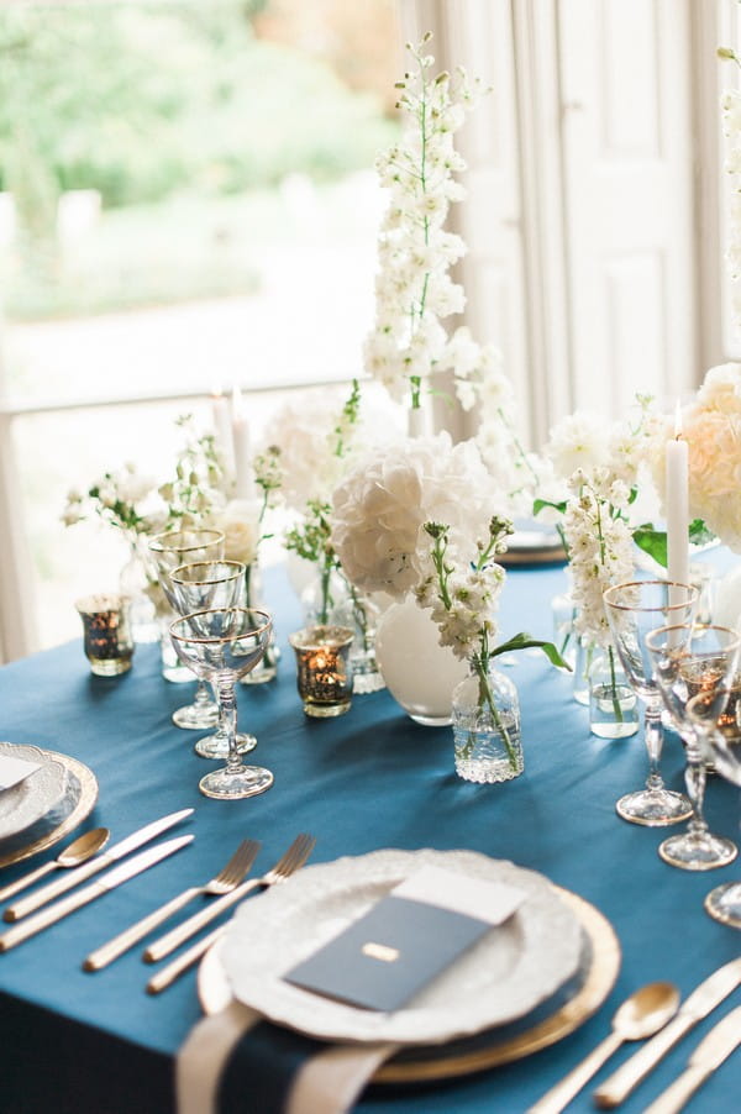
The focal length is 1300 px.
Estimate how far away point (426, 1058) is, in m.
0.877
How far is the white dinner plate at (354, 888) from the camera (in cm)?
94.0
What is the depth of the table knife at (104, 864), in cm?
116.0
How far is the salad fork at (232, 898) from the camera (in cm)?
107.8
